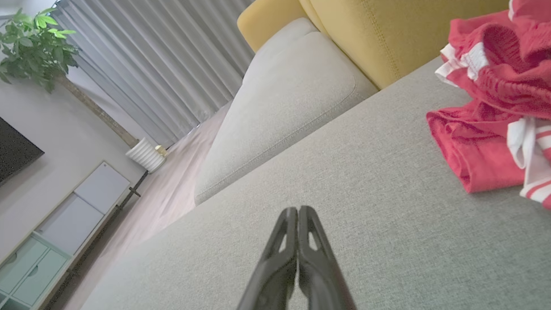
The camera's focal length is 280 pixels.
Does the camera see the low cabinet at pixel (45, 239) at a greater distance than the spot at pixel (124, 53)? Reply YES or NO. NO
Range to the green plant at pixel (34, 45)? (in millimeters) Roughly 2917 mm
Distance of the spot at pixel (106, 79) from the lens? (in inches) Roughly 156 in
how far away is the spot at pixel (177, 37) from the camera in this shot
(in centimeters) Roughly 372 cm
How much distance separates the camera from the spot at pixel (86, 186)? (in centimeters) Roughly 255 cm
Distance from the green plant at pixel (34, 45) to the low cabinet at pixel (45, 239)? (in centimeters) Roughly 198 cm
